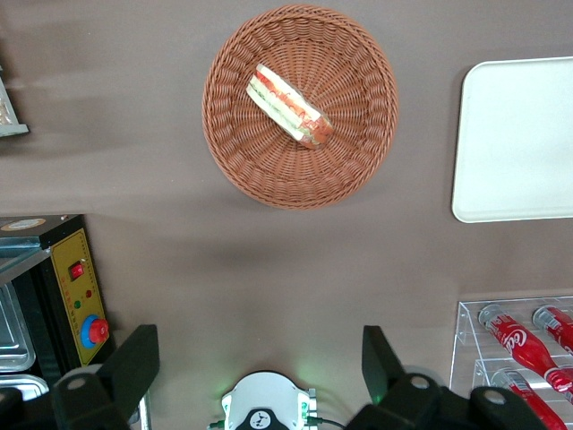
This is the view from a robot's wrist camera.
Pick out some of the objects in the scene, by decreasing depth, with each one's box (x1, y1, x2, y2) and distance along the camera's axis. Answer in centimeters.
- clear plastic bin: [449, 297, 573, 429]; 72.3 cm
- red soda bottle: [492, 369, 567, 430]; 63.5 cm
- white rectangular tray: [452, 56, 573, 223]; 59.2 cm
- red soda bottle: [478, 305, 573, 392]; 58.3 cm
- round brown wicker basket: [202, 4, 398, 210]; 53.9 cm
- wrapped sandwich: [246, 64, 333, 149]; 47.9 cm

